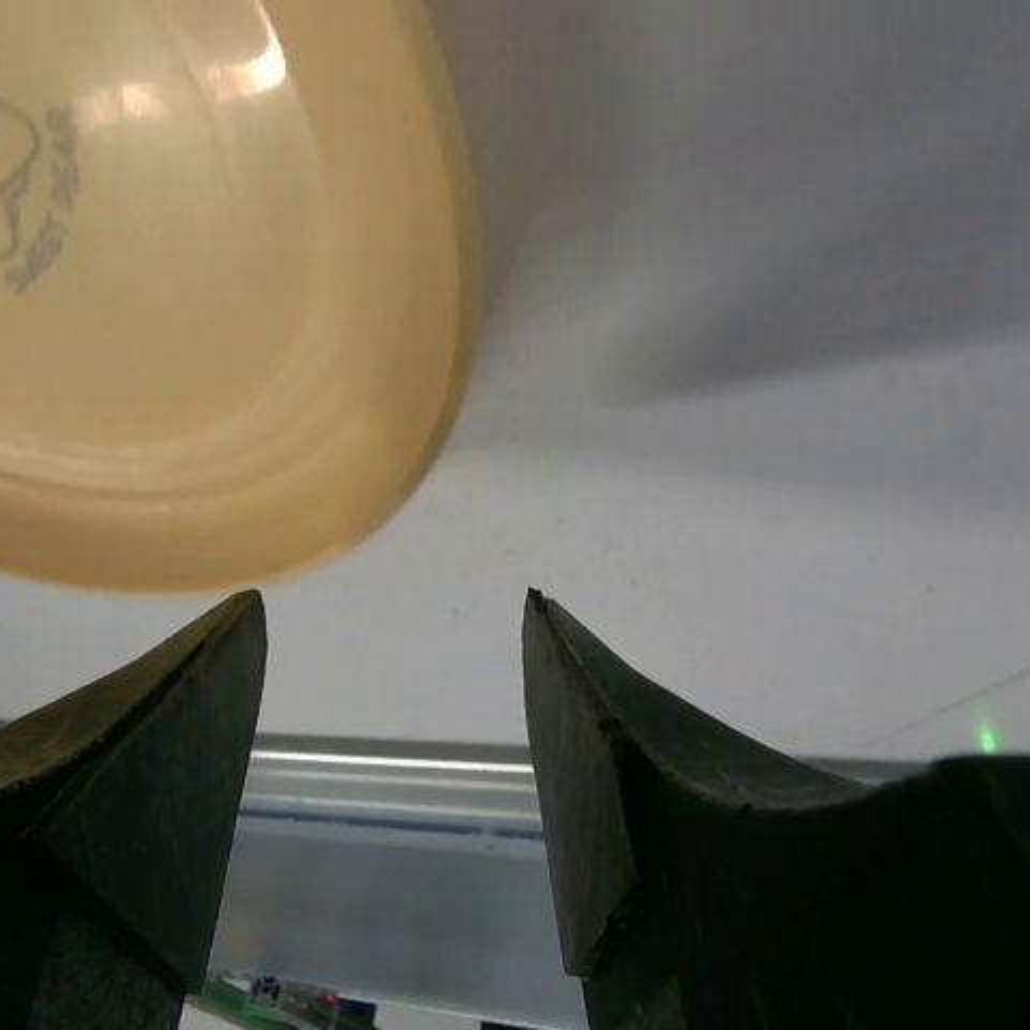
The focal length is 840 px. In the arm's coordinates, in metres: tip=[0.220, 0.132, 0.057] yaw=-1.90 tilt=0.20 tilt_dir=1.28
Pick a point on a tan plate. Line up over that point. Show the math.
Tan plate: at (95, 284)
Going straight down, the gripper lands at: (443, 422)
Offset right in the image ~ -0.071 m
Offset up in the image ~ 0.028 m
Image right, in the arm's axes = (cos(yaw), sin(yaw)) = (cos(-1.90), sin(-1.90)) = (-0.323, -0.946)
Image up, in the arm's axes = (-sin(yaw), cos(yaw)) = (0.946, -0.323)
Move = offset right * image right + offset up * image up = -0.071 * (-0.323, -0.946) + 0.028 * (0.946, -0.323) = (0.049, 0.058) m
Goal = tip + move = (0.220, 0.132) + (0.049, 0.058) = (0.269, 0.190) m
Length of the move = sqrt(0.049**2 + 0.058**2) = 0.076 m
Lined up to begin with (within 0.02 m)? 0.076 >= 0.02, so no
